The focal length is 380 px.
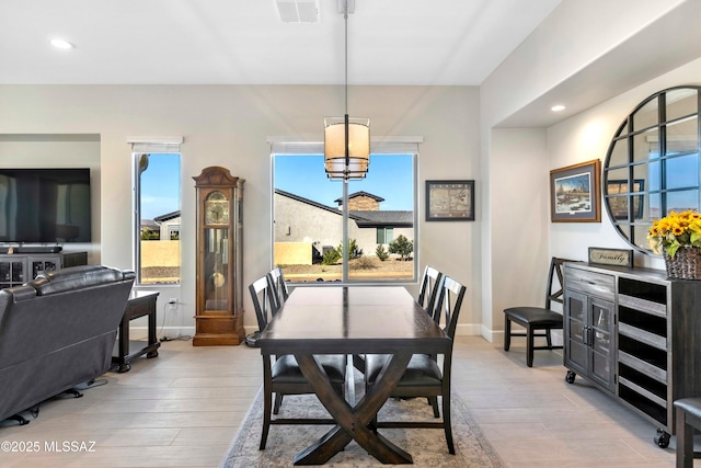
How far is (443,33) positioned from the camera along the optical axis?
3.32 m

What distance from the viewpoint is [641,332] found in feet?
7.76

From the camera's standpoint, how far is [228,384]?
3.10 meters

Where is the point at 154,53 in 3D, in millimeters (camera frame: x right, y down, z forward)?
(-1879, -1737, 3686)

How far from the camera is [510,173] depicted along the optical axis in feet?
13.7

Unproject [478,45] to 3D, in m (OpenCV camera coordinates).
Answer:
(1.17, -1.73, 3.53)

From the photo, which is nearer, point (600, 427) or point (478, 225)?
point (600, 427)

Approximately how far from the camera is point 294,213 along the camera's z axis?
4.66 m

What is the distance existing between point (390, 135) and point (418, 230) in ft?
3.87

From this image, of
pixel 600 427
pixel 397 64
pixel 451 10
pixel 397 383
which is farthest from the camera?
pixel 397 64

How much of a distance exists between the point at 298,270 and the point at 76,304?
95.9 inches

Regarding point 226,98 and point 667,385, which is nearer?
point 667,385

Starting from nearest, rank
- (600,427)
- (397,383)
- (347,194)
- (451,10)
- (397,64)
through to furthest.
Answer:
(397,383) < (600,427) < (451,10) < (397,64) < (347,194)

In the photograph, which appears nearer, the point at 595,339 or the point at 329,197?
the point at 595,339

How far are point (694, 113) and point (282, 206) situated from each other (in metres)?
3.77

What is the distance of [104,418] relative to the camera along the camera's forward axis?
2539 mm

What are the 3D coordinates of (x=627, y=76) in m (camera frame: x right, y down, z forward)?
(1.94, -1.11, 2.70)

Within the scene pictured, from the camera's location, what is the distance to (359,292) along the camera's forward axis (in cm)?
320

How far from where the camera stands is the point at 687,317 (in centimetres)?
212

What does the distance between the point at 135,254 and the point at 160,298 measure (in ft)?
1.99

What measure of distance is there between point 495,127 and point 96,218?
15.7ft

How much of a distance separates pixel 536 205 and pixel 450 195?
3.02ft

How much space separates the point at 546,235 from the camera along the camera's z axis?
13.8 ft
